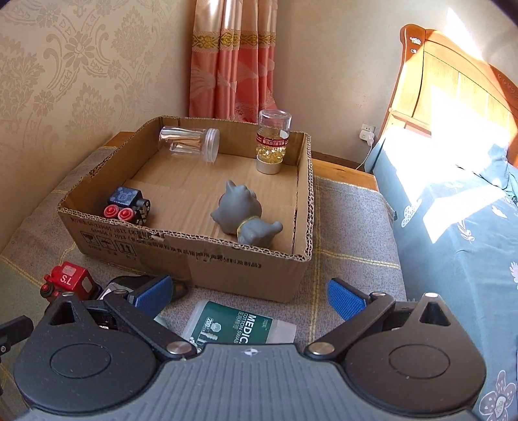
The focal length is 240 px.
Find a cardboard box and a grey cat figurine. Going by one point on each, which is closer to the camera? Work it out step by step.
Cardboard box: at (180, 242), depth ~ 18.0 cm
Grey cat figurine: at (238, 212), depth ~ 23.5 cm
Comparison: 18.0 < 23.5
Answer: cardboard box
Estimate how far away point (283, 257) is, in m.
0.17
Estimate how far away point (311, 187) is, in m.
0.25
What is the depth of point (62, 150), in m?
0.33
